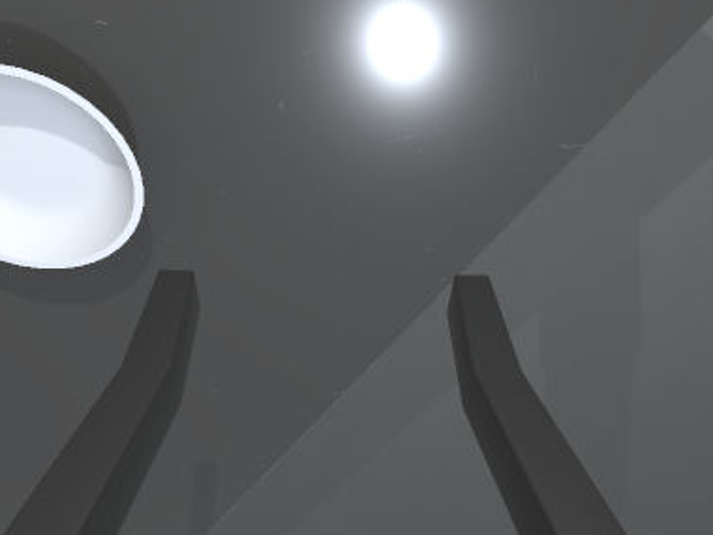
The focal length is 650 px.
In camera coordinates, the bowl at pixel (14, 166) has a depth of 22.5 centimeters.
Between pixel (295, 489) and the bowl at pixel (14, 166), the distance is 198.3 centimeters.
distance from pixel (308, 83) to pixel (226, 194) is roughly 5.4 centimeters
